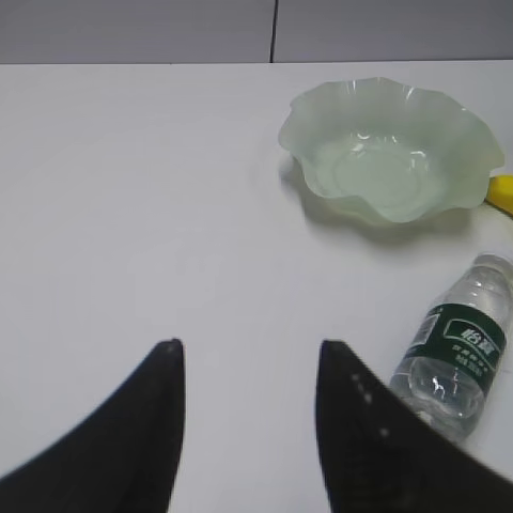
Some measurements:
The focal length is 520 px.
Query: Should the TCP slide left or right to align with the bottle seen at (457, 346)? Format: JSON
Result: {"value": "right"}
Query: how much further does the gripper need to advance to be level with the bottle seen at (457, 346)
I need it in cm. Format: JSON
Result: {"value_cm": 19.5}
